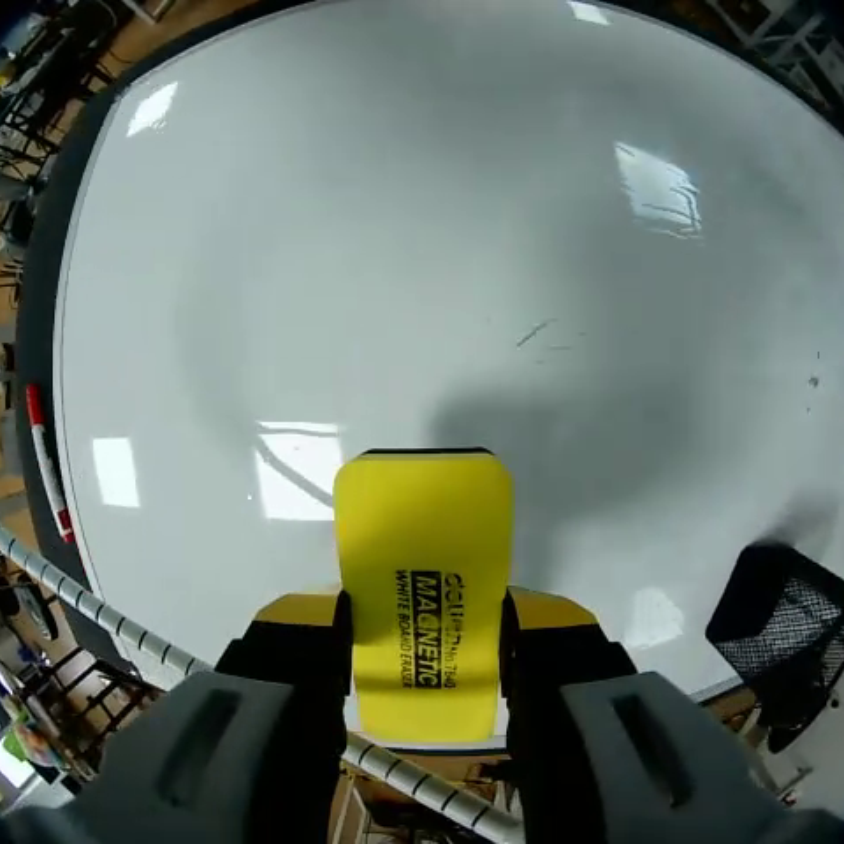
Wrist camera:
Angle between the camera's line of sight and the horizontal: 83°
